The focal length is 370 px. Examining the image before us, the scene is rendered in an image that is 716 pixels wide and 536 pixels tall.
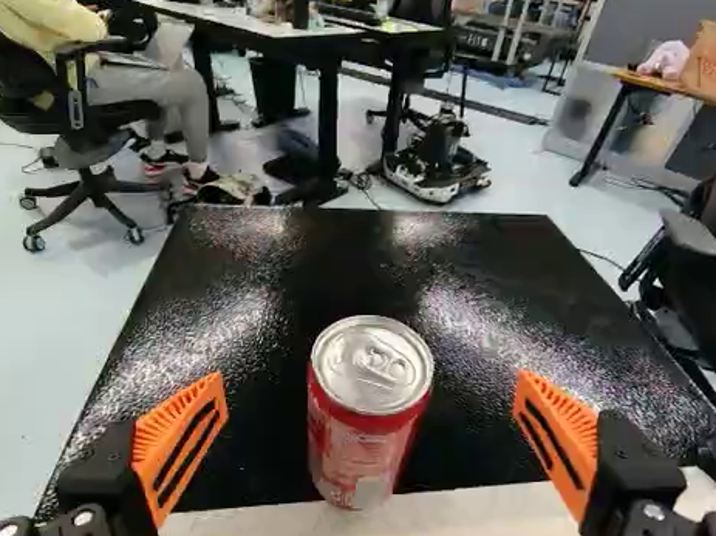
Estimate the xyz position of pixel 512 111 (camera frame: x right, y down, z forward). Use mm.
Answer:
(1642, -1647, 4024)

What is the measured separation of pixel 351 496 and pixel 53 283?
1.76 m

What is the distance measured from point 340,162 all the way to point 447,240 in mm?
2170

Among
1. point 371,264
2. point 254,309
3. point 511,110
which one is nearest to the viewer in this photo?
point 254,309

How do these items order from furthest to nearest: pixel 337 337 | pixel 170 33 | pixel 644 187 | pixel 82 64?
pixel 644 187, pixel 170 33, pixel 82 64, pixel 337 337

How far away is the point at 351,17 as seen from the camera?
6.461ft

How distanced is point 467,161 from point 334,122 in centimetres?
89.2

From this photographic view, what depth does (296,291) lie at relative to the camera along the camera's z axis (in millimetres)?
339

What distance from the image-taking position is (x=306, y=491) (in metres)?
0.20

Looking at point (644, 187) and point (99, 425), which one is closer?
point (99, 425)

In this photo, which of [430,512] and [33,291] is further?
[33,291]

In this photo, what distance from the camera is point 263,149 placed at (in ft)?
8.95

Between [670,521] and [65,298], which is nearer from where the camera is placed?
[670,521]

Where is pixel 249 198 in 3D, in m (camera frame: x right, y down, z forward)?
(-0.526, -0.334, 1.857)

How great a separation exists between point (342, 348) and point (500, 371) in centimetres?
17.8

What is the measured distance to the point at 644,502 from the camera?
0.10 metres

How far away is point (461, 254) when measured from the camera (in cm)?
41.1

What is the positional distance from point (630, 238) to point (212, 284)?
8.291 feet

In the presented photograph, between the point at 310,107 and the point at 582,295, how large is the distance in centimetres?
363.9

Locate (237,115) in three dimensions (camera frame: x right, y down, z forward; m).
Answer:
(-0.998, -1.260, 3.222)

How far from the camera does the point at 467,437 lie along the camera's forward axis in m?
0.24

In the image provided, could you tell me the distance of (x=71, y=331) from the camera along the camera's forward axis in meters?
1.29

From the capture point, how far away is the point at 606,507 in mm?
104
